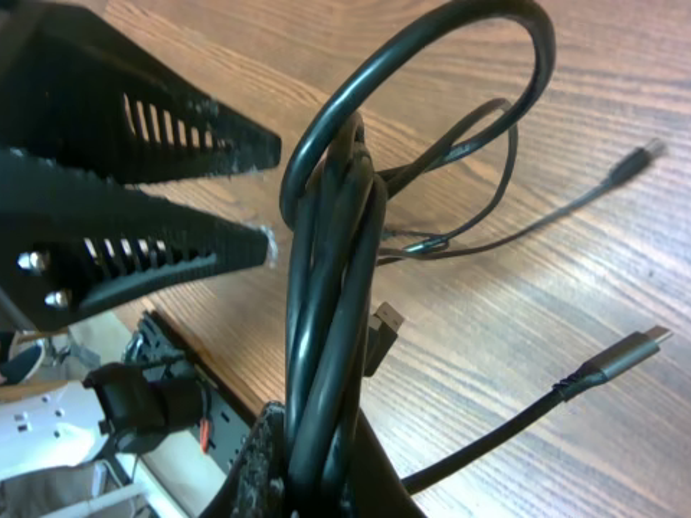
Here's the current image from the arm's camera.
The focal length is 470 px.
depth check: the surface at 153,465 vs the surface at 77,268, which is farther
surface at 153,465
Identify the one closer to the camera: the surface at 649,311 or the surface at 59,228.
surface at 59,228
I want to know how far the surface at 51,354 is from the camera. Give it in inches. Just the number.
88.8
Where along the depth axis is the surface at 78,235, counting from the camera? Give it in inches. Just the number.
4.5
